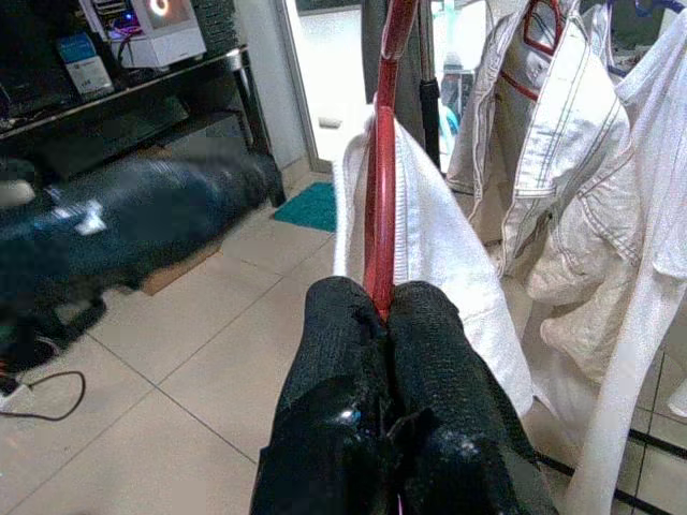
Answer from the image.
the depth at the surface at x=599, y=23?
[A] 33.8 inches [B] 19.5 inches [C] 58.4 inches
-> B
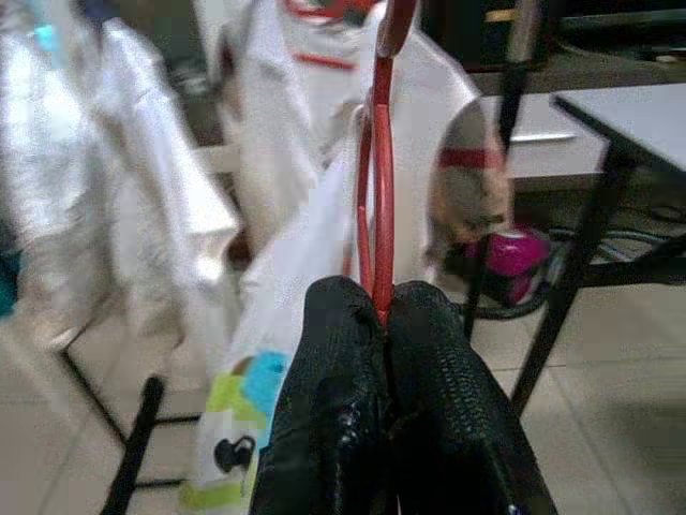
the depth at the surface at x=411, y=329?
[A] 1.1 inches [B] 2.9 inches [C] 1.8 inches
-> B
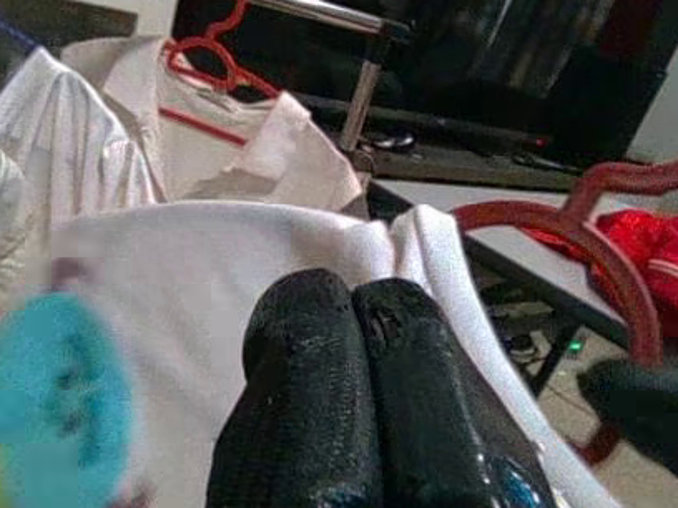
the depth at the surface at x=241, y=188?
[A] 27.0 inches [B] 43.8 inches [C] 16.6 inches [D] 10.2 inches
-> A
